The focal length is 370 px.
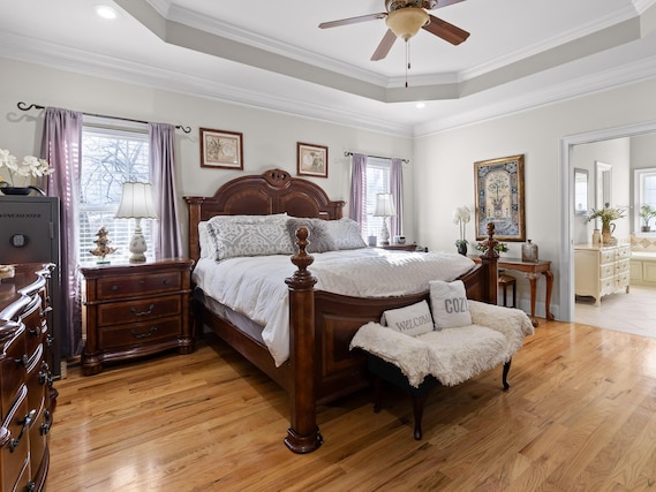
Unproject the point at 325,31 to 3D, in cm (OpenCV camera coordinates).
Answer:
(-2, -202, 346)

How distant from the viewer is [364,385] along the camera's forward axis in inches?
93.9

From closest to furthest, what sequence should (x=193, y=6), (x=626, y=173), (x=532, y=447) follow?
(x=532, y=447) → (x=193, y=6) → (x=626, y=173)

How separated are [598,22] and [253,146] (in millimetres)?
3602

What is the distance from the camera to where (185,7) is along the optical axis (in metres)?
3.07

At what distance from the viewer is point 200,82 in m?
3.87

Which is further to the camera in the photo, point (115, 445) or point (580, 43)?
point (580, 43)

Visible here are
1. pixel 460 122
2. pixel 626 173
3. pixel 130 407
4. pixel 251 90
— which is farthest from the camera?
pixel 626 173

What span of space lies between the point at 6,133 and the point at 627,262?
807cm

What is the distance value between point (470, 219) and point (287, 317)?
3.93m

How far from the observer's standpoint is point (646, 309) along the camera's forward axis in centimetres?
485

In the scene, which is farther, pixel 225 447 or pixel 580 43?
pixel 580 43

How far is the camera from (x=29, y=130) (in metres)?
3.14

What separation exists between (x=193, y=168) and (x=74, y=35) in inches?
56.4

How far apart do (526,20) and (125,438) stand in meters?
4.45

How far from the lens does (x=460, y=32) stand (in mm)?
2708

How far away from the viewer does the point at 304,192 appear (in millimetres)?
4695

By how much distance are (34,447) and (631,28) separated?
4998 mm

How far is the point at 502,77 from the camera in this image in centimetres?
413

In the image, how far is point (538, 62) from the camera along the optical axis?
3823 mm

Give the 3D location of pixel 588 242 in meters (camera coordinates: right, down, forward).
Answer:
(4.26, -0.06, 5.96)

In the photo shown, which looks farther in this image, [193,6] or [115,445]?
[193,6]

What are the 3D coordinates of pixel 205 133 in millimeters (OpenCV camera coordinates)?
(-1321, -1222, 4000)
